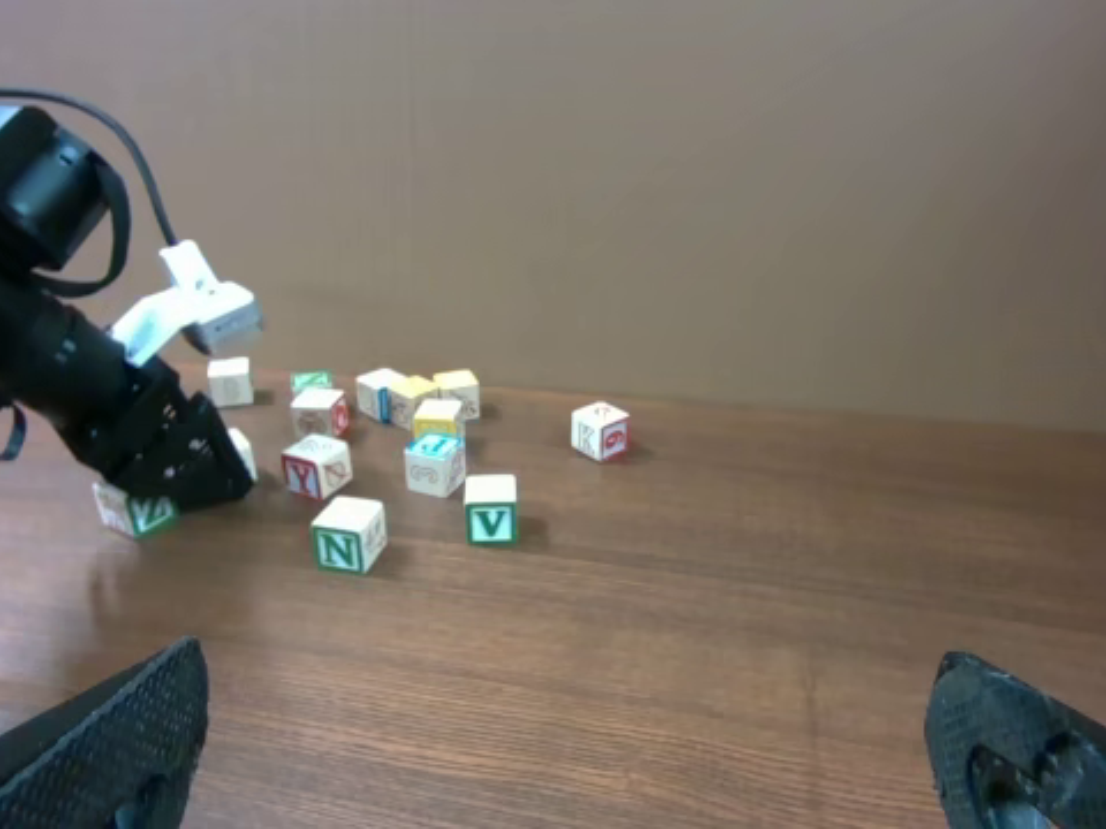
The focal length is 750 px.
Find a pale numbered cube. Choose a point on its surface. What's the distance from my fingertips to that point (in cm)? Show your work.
Where the fingertips would meet: at (567, 687), depth ≈ 9.5 cm
Pale numbered cube: at (316, 459), depth ≈ 47.4 cm
Forward = object depth - fingertip depth = 47.4 - 9.5 = 37.9 cm
Right of the fingertips ≈ -16.0 cm
Down from the fingertips ≈ -0.5 cm
Distance = √(forward² + right² + down²) = √(37.9² + (-16.0)² + (-0.5)²) = 41.1 cm
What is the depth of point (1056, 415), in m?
0.593
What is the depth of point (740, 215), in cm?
56.6
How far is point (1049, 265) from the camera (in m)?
0.546
